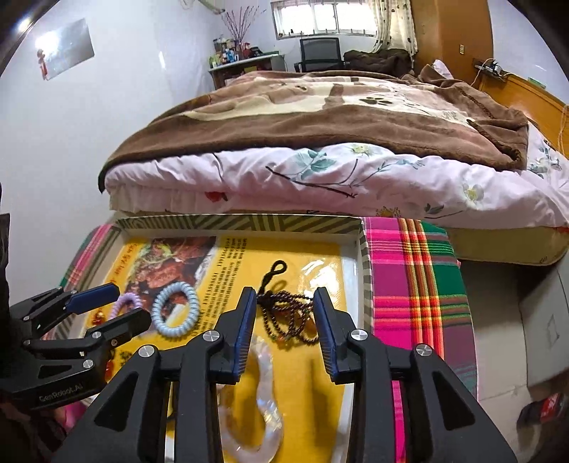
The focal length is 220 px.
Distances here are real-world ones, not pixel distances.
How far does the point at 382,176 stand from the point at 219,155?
37.6cm

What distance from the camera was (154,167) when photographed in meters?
0.534

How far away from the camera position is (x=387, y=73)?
55.43 inches

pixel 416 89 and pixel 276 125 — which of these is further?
pixel 416 89

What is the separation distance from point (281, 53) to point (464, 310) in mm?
2756

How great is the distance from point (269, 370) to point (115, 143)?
5.434 ft

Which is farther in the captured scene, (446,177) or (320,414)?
(446,177)

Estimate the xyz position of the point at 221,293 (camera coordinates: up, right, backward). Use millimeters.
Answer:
(-50, -56, -191)

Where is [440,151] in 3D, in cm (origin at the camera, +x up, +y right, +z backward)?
(21.7, 39.5, -41.0)

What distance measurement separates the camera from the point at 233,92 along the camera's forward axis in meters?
0.834

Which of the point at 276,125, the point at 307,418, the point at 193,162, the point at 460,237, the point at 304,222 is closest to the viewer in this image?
the point at 307,418

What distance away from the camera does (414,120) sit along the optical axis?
0.548 metres

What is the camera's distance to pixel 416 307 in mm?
155

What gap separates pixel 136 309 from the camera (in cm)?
12.8

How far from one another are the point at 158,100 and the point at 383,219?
1.929m

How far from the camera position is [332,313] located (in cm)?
9.4

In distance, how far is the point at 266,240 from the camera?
0.222 metres
